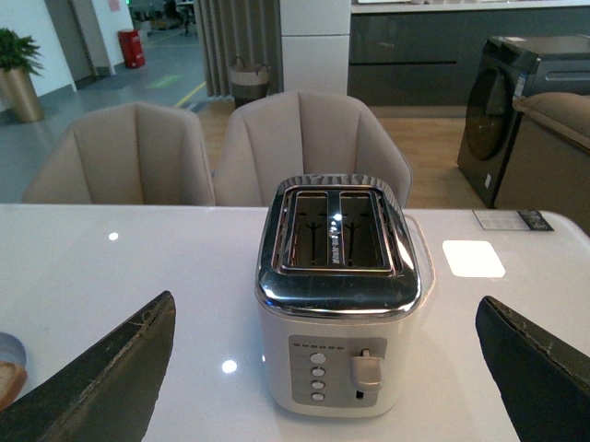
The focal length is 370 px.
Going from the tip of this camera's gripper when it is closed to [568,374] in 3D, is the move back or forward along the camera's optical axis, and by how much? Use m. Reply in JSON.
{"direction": "back", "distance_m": 0.030}

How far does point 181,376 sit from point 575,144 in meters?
1.657

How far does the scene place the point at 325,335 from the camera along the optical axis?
1.007ft

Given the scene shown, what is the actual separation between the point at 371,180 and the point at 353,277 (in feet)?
0.617

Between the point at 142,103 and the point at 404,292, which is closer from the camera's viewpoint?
the point at 404,292

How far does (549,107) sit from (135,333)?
1.942 metres

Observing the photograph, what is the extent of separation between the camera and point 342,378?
337 mm

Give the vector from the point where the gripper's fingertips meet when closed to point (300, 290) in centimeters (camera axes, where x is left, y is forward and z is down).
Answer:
(0.4, 21.2, 3.3)

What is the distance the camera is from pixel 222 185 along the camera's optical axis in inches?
33.44

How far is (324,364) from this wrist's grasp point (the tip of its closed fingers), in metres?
0.250

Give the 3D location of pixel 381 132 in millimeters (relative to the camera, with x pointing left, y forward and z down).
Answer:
(-218, 927, -236)

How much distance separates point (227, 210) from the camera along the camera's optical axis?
80.4cm

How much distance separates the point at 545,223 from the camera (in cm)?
71.6

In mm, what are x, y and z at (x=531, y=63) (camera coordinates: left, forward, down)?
(-1134, 1744, -779)

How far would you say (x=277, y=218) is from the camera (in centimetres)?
41.5

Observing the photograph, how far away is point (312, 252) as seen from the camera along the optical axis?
486mm

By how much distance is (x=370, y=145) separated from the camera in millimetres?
927

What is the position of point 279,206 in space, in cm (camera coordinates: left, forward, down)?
(1.8, 43.5, -2.2)

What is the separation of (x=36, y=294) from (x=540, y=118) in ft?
6.249

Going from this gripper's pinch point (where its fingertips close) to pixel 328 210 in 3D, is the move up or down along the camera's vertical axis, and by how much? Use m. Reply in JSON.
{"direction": "up", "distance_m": 0.039}

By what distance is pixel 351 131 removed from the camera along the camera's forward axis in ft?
3.085

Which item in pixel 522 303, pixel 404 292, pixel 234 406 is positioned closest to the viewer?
pixel 404 292

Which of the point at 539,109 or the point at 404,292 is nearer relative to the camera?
the point at 404,292

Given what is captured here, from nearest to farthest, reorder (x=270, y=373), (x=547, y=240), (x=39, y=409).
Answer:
(x=39, y=409) < (x=270, y=373) < (x=547, y=240)

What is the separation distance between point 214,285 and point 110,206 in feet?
1.318

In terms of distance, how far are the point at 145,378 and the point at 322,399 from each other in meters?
0.316

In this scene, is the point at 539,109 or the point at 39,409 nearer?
the point at 39,409
